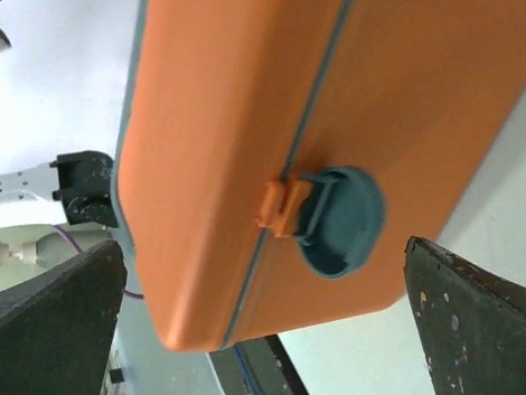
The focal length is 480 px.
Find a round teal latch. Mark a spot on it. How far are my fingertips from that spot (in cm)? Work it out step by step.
Where the fingertips would meet: at (264, 245), depth ≈ 14.9 cm
Round teal latch: at (343, 213), depth ≈ 19.3 cm
Forward = object depth − fingertip depth = 19.3 − 14.9 = 4.4 cm
Right of the fingertips ≈ 3.1 cm
Down from the fingertips ≈ -0.8 cm
Total distance = √(forward² + right² + down²) = √(4.4² + 3.1² + (-0.8)²) = 5.4 cm
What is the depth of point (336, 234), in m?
0.198
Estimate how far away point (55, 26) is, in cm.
76.4
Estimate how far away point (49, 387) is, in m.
0.097
